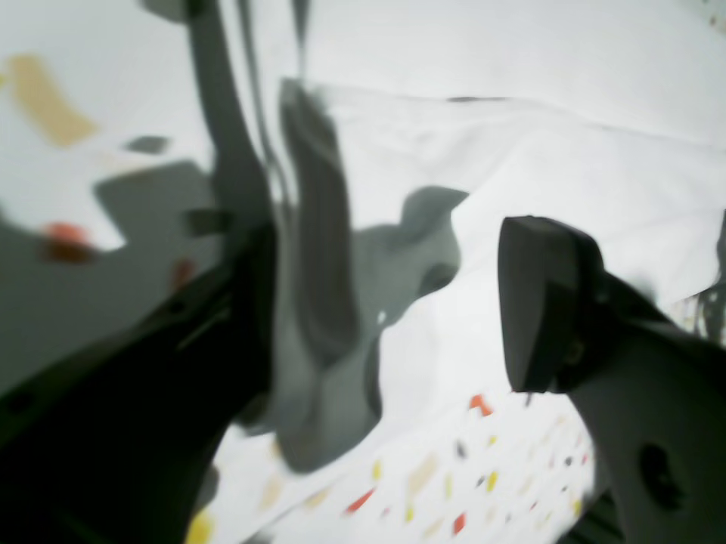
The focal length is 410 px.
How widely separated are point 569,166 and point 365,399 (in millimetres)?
145

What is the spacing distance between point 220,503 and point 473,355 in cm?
10.7

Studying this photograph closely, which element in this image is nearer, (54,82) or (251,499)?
(54,82)

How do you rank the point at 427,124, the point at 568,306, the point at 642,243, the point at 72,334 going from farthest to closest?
the point at 642,243 > the point at 427,124 > the point at 72,334 > the point at 568,306

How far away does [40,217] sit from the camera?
96mm

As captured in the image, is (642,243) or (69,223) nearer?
(69,223)

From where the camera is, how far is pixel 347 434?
0.479 feet

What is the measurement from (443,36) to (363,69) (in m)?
0.037

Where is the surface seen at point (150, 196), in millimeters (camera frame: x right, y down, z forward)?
(-50, -18, 106)

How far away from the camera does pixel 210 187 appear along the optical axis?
4.47 inches

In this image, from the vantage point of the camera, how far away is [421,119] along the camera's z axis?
13.8cm

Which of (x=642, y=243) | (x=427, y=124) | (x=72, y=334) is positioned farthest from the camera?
(x=642, y=243)

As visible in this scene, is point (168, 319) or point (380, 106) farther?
point (380, 106)

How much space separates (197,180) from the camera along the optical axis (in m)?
0.111

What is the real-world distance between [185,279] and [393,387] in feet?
0.264

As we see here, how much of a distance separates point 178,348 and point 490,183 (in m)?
0.129

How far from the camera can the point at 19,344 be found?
0.097 meters

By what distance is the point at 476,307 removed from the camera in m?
0.164

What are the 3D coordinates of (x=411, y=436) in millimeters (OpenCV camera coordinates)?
(20, 66, 162)

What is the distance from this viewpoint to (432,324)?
0.152m

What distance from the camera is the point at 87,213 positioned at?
0.100 metres

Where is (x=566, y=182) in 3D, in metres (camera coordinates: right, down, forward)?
(0.100, -0.044, 0.190)

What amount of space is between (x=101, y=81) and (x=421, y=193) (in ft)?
0.296
